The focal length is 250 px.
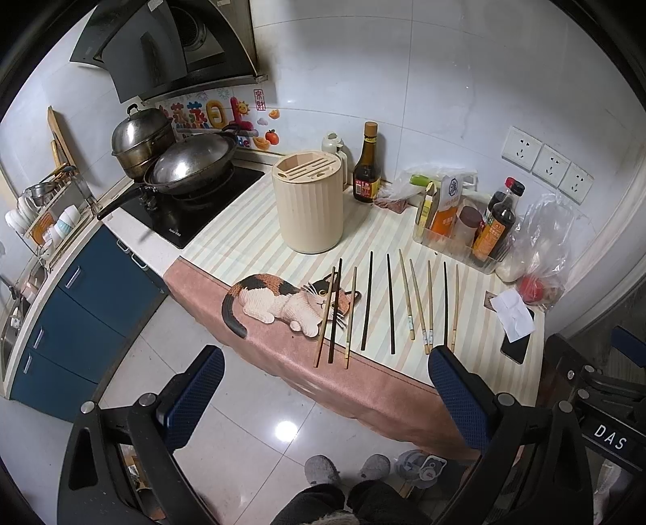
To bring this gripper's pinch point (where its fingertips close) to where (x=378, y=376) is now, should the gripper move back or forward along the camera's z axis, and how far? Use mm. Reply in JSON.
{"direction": "forward", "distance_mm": 290}

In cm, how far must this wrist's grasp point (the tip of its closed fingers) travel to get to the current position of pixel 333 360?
33.8

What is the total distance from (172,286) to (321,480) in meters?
0.950

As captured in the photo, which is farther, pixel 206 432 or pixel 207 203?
pixel 206 432

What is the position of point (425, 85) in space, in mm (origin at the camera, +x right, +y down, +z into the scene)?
(229, -427, 405)

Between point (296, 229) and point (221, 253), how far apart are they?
0.223 metres

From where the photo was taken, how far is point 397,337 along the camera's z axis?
0.464 meters

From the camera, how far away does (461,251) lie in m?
0.544

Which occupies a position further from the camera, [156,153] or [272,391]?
[272,391]

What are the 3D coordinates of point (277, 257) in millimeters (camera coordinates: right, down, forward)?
(-113, -39, 586)

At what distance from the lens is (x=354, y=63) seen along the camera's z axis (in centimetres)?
43.6

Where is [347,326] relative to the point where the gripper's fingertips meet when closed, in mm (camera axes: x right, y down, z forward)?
(44, 70, 352)

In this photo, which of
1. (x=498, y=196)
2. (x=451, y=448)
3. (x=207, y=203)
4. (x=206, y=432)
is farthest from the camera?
(x=206, y=432)

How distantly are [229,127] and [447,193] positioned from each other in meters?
0.777

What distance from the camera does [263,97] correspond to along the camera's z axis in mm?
627

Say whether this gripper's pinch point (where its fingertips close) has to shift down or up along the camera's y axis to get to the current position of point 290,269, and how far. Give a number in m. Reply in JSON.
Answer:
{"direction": "up", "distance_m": 0.044}

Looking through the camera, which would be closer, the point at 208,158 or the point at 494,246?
the point at 494,246

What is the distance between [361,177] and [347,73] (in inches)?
11.58

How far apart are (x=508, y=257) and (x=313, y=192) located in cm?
46.9

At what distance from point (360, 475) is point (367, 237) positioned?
991mm

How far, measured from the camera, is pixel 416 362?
17.00 inches

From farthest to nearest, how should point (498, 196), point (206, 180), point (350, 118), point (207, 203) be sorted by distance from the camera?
point (207, 203)
point (206, 180)
point (350, 118)
point (498, 196)

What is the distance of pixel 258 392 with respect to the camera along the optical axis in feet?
3.553

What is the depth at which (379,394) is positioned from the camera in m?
0.400

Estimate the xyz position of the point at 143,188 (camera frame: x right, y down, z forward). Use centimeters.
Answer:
(-53.2, -24.9, 54.8)

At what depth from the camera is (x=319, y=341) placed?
46.2cm

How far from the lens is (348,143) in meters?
0.642
